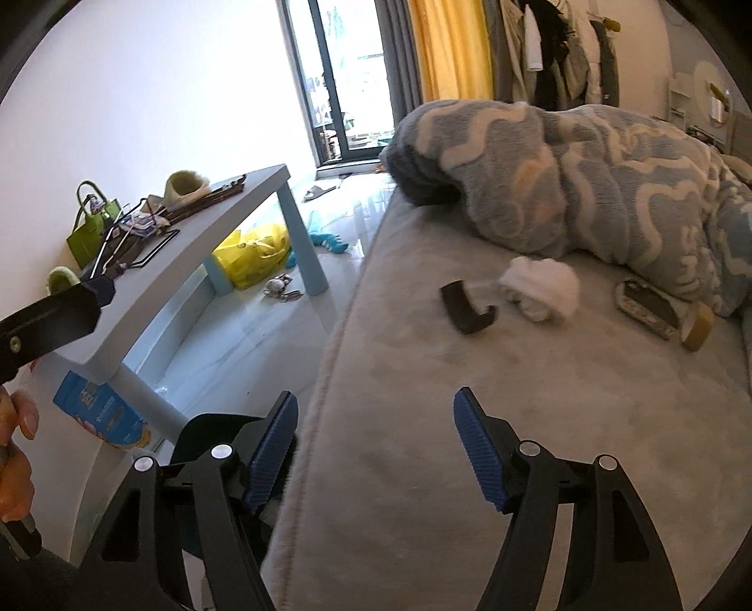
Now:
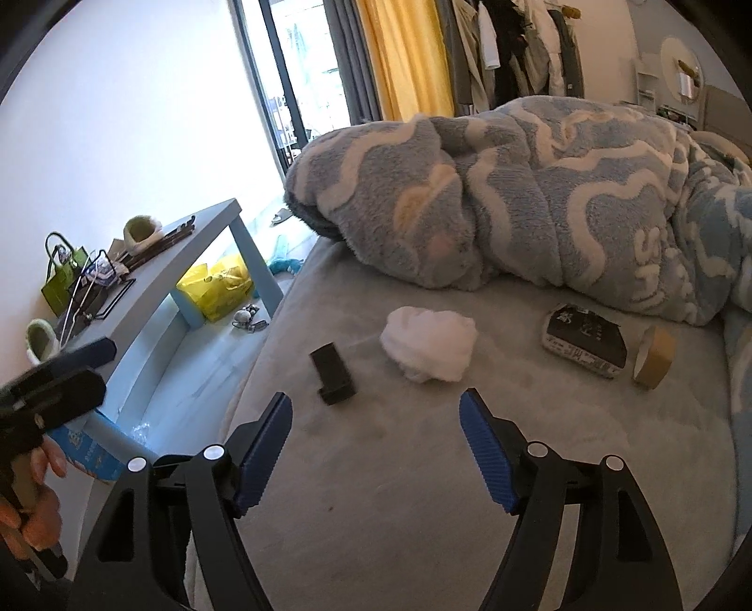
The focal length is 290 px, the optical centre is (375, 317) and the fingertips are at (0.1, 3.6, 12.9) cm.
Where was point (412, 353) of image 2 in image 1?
[544, 289]
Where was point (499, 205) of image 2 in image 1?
[587, 188]
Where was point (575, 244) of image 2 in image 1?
[641, 228]
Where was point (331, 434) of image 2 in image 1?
[470, 361]
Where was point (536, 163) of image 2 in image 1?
[609, 160]
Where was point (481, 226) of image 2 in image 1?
[571, 203]
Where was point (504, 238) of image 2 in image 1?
[589, 216]
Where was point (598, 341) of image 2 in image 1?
[658, 307]
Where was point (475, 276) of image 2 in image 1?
[560, 246]
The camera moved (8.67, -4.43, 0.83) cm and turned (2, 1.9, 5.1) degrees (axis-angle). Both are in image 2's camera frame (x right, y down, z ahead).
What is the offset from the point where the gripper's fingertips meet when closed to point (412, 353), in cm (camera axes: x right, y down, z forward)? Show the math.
In image 1: (544, 289)
Lens distortion: too large to triangulate
Estimated depth: about 17.2 cm
Right of the camera = (x - centre x) * depth / focal length = (412 - 375) * 17.2 / 290 = 2.2 cm
Down from the camera = (y - centre y) * depth / focal length = (353 - 317) * 17.2 / 290 = 2.1 cm
Offset = (right, down, depth) - fingertips = (2.2, 2.1, 17.2) - (0.1, 3.6, 12.9) = (2.1, -1.5, 4.3) cm
Between the fingers? no
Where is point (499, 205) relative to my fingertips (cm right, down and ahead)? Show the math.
In image 1: (587, 188)
Lens distortion: too large to triangulate
Estimated depth: about 20.5 cm
Right of the camera: about 10.0 cm
Down from the camera: about -9.0 cm
Offset = (right, down, depth) - fingertips = (10.0, -9.0, 20.5) - (0.1, 3.6, 12.9) = (9.9, -12.6, 7.6) cm
Between the fingers? no
